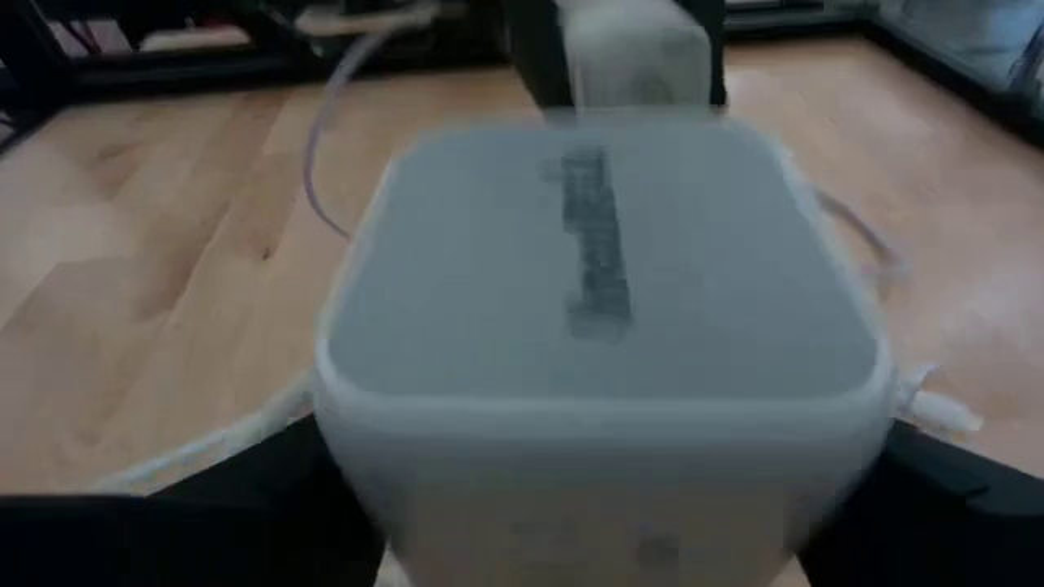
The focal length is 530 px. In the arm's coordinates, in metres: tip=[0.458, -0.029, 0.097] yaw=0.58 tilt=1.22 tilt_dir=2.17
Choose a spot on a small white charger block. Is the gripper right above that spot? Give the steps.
Small white charger block: at (607, 393)
Where the gripper would land: (578, 384)
Gap right in the picture: about -0.001 m
Gap up in the picture: about -0.039 m
Picture right, in the arm's axes = (cos(yaw), sin(yaw)) = (cos(0.58), sin(0.58)) = (0.836, 0.548)
Picture up, in the arm's axes = (-sin(yaw), cos(yaw)) = (-0.548, 0.836)
Move = gap right * picture right + gap up * picture up = -0.001 * (0.836, 0.548) + (-0.039) * (-0.548, 0.836) = (0.021, -0.033) m
Target = tip + move = (0.458, -0.029) + (0.021, -0.033) = (0.479, -0.062) m
Length of the move = sqrt(0.021^2 + (-0.033)^2) = 0.039 m
Lined up (within 0.02 m)? 0.039 >= 0.02, so no
